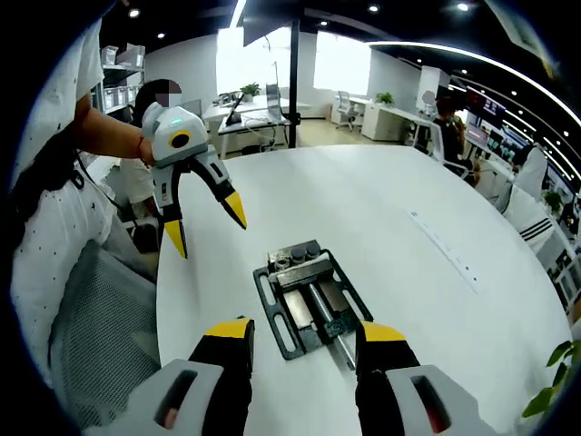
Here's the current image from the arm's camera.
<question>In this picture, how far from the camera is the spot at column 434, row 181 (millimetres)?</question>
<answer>612 mm</answer>
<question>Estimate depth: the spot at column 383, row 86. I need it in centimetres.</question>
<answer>368.3 cm</answer>
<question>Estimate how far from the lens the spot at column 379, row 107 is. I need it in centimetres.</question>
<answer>269.2 cm</answer>
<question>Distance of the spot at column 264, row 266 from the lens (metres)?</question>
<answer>0.312 m</answer>
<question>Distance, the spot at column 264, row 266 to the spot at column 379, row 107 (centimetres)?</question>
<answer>356.1 cm</answer>
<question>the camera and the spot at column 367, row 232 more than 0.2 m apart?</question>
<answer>Yes</answer>
